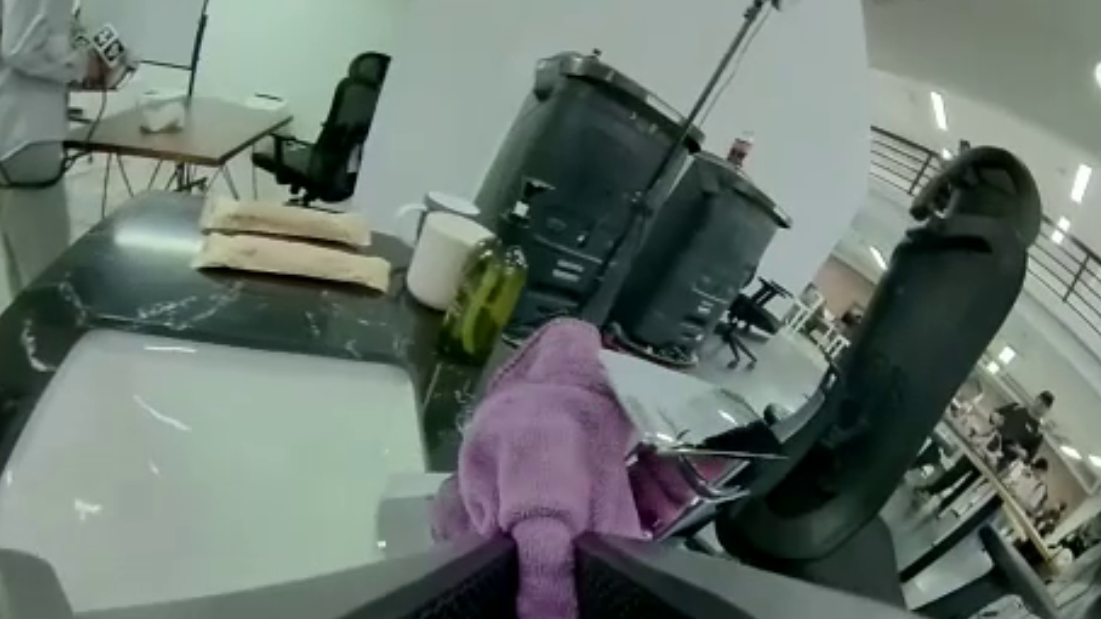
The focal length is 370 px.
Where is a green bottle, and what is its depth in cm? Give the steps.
Pixel: (478, 314)
Edges: (461, 359), (523, 204)
Span in the image = √((523 − 461)² + (359 − 204)²) = 167 px
Actual span ≈ 16.1 cm
Depth = focal length × actual span ÷ span in the image = 370 × 16.1 ÷ 167 = 35.7 cm
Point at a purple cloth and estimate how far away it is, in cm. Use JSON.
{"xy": [549, 440], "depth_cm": 11.6}
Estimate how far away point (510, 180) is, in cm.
106.4
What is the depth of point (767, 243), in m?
1.675
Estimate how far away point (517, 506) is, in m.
0.105
